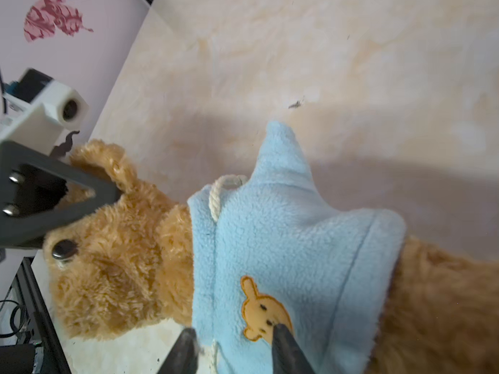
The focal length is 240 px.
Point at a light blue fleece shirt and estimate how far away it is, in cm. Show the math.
Position in the image: (318, 256)
Opposite edges: (193, 255), (381, 308)
Apparent size = sqrt((381 - 193)^2 + (308 - 255)^2) = 195 px
Actual size ≈ 8.5 cm
Depth = focal length * actual size / apparent size = 240 * 8.5 / 195 = 10.5 cm
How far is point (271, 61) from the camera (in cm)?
29.8
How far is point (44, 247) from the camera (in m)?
0.169
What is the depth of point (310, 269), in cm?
9.7
